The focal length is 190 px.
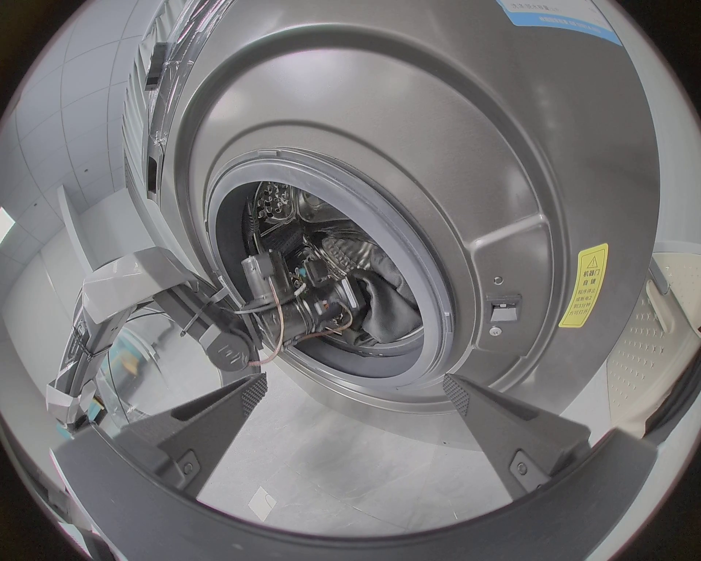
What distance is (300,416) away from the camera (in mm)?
563

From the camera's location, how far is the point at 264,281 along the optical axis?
0.217 meters

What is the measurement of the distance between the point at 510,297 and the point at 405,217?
79 mm

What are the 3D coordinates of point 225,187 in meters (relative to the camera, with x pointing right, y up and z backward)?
(-0.113, 0.084, -0.142)

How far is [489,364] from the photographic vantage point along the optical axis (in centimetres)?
12.9

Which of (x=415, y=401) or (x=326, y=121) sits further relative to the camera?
(x=415, y=401)

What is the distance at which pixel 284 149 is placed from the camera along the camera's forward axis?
100 millimetres

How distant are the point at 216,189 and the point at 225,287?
0.214m

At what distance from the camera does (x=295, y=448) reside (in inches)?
18.23

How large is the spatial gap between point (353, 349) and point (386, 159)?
12.39 inches

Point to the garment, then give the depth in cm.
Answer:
(386,300), 27.4 cm

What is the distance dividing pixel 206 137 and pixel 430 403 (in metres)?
0.399

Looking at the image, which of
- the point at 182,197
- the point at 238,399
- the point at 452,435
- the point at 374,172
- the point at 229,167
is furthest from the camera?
the point at 452,435

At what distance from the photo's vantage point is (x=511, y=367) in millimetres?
118

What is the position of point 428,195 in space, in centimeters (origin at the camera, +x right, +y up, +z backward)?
(3.9, 4.2, -8.7)

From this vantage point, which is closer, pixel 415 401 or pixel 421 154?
pixel 421 154

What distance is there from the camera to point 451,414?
0.666 ft

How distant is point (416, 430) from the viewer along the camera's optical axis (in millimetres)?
315
